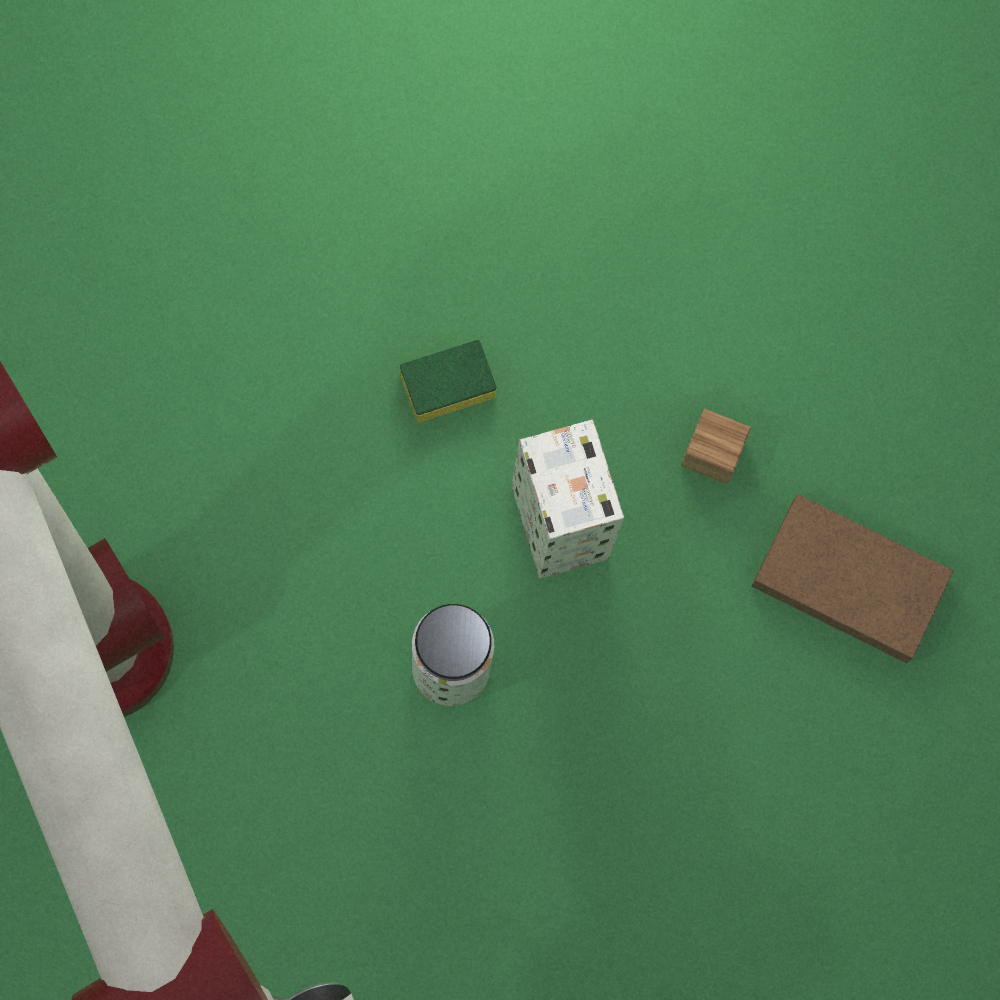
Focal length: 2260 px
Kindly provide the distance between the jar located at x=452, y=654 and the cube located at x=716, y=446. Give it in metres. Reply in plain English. My estimate is 0.36 m.
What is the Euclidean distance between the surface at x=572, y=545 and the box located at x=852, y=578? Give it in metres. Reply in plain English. Around 0.30 m, point to point.
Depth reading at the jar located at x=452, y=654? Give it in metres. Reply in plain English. Approximately 2.09 m.
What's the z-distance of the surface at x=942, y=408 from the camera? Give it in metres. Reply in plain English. Close to 2.32 m.
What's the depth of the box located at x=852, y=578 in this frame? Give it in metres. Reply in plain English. Somewhere near 2.24 m.
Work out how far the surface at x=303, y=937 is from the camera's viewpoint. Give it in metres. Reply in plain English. Somewhere near 2.17 m.
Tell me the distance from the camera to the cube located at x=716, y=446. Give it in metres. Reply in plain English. The depth is 2.25 m.
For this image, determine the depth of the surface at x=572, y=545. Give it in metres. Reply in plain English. Roughly 2.15 m from the viewpoint.
